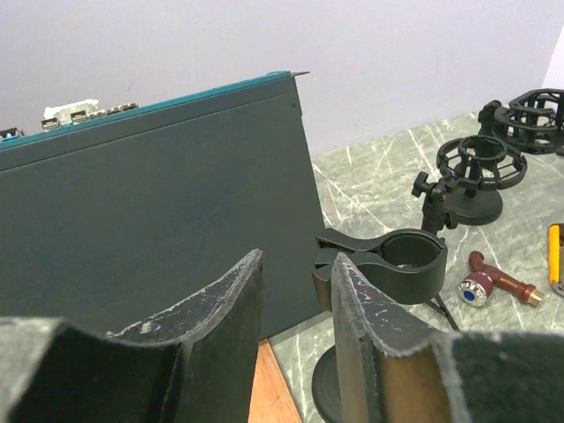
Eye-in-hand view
### Along the viewing direction, how far away is the spot at pixel (339, 290)?
Depth: 107 mm.

### which one closer to camera, the spot at pixel (340, 59) or the spot at pixel (144, 197)?
The spot at pixel (144, 197), by the look of it.

### closer to camera: the spot at pixel (516, 63) or the spot at pixel (104, 226)?
Looks like the spot at pixel (104, 226).

### From the camera's point of view, is the spot at pixel (480, 261) or the spot at pixel (12, 189) farther away?
It would be the spot at pixel (480, 261).

### If you stretched a string from the spot at pixel (12, 189) straight to the spot at pixel (516, 63), how long would it be?
Just about 931 mm.

### How far is the spot at pixel (339, 290) located from the spot at pixel (104, 226)?
Around 312 mm.

